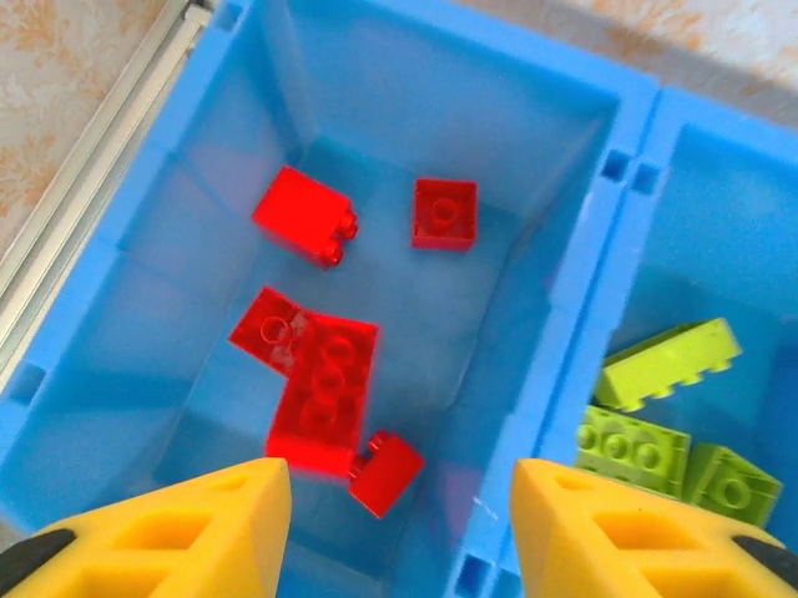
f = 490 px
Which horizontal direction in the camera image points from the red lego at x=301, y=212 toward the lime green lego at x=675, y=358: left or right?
right

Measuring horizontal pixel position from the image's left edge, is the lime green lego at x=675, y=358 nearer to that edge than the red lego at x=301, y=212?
no

